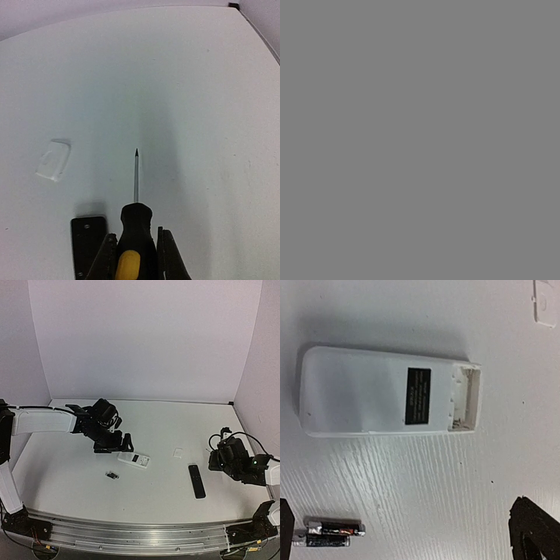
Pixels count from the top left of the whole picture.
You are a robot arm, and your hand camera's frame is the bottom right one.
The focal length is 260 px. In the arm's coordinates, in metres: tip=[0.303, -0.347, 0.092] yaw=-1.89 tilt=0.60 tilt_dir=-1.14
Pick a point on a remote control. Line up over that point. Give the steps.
Remote control: at (385, 392)
Going straight down, the gripper lands at: (344, 458)
Offset right in the image ≈ 0.023 m
Offset up in the image ≈ 0.045 m
Image right, in the arm's axes = (cos(yaw), sin(yaw)) = (cos(-1.89), sin(-1.89)) = (-0.314, -0.949)
Image up, in the arm's axes = (-sin(yaw), cos(yaw)) = (0.949, -0.314)
Move = offset right * image right + offset up * image up = 0.023 * (-0.314, -0.949) + 0.045 * (0.949, -0.314) = (0.035, -0.036) m
Goal = tip + move = (0.303, -0.347) + (0.035, -0.036) = (0.338, -0.383) m
Distance to move = sqrt(0.035^2 + (-0.036)^2) = 0.050 m
Lined up already (within 0.02 m)? 0.050 >= 0.02, so no
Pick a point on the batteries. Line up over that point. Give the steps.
Batteries: at (328, 533)
Going straight down, the gripper lands at: (344, 458)
Offset right in the image ≈ -0.018 m
Offset up in the image ≈ -0.055 m
Image right, in the arm's axes = (cos(yaw), sin(yaw)) = (cos(-1.89), sin(-1.89)) = (-0.314, -0.949)
Image up, in the arm's axes = (-sin(yaw), cos(yaw)) = (0.949, -0.314)
Move = offset right * image right + offset up * image up = -0.018 * (-0.314, -0.949) + (-0.055) * (0.949, -0.314) = (-0.047, 0.034) m
Goal = tip + move = (0.303, -0.347) + (-0.047, 0.034) = (0.256, -0.313) m
Distance to move = sqrt((-0.047)^2 + 0.034^2) = 0.058 m
Lined up already (within 0.02 m)? 0.058 >= 0.02, so no
